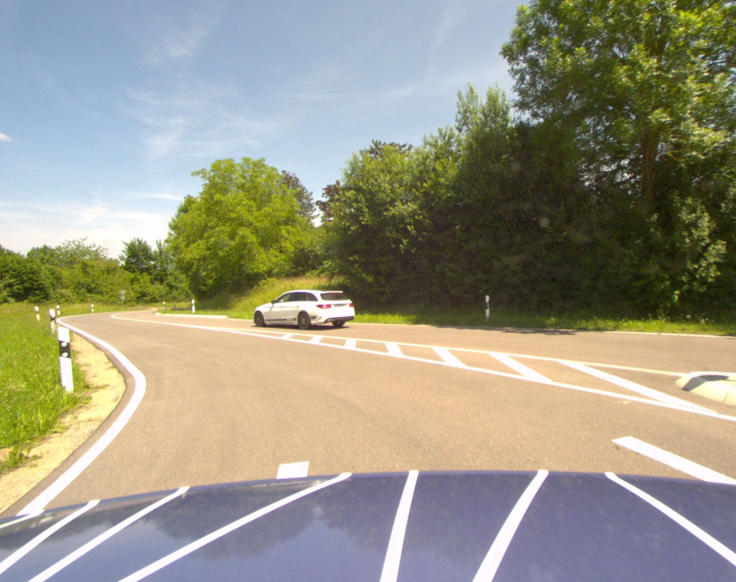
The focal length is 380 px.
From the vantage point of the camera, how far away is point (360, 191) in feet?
65.8

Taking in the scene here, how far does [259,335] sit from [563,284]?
38.5 feet

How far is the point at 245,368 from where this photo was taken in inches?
324

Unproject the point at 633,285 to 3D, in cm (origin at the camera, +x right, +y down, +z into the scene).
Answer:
(962, -18, 1272)

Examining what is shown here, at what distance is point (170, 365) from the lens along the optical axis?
907cm

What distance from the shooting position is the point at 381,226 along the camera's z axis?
19509 mm

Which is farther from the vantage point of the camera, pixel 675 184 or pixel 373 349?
pixel 675 184

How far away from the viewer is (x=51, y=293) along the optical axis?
4946cm

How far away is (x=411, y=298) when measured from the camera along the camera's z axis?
65.2ft

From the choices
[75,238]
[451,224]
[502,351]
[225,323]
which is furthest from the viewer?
[75,238]

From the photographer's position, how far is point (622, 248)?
13.2 meters

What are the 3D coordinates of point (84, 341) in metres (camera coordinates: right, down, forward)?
(-9.76, 1.73, 14.85)

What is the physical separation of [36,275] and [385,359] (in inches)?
2085

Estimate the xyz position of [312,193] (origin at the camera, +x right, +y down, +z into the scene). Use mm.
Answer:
(-7528, -14097, 56391)

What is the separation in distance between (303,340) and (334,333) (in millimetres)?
1741

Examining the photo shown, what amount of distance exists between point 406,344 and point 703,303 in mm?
9870

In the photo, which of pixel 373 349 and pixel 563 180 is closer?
pixel 373 349

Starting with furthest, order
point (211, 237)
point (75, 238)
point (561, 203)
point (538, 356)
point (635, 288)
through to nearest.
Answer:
1. point (75, 238)
2. point (211, 237)
3. point (561, 203)
4. point (635, 288)
5. point (538, 356)

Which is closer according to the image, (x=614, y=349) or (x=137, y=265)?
(x=614, y=349)

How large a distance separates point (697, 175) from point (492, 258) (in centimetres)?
776

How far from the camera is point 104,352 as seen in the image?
11687mm

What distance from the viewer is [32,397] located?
600 cm

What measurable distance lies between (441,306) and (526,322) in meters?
6.09
